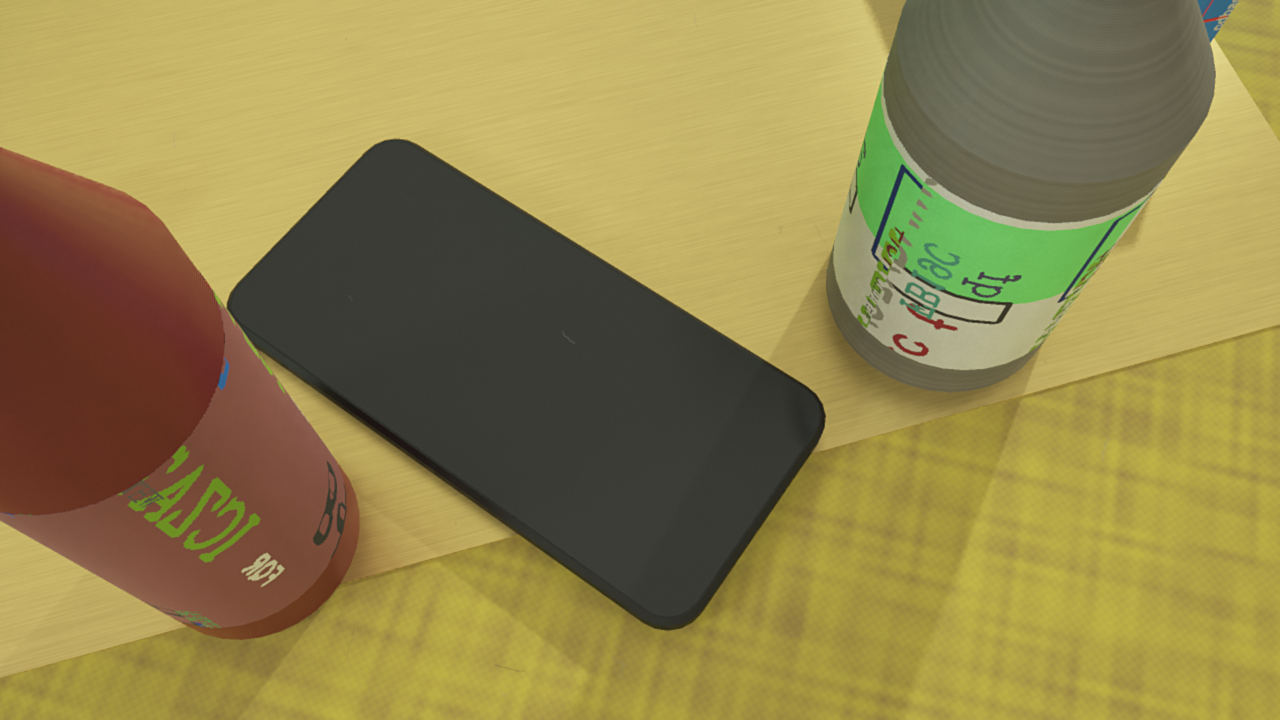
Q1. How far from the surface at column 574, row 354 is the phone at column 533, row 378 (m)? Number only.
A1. 0.013

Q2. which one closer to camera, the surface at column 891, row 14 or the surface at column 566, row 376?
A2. surface at column 566, row 376

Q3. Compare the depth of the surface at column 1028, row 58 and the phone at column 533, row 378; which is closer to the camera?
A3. surface at column 1028, row 58

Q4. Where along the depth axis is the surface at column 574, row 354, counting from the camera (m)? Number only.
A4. 0.307

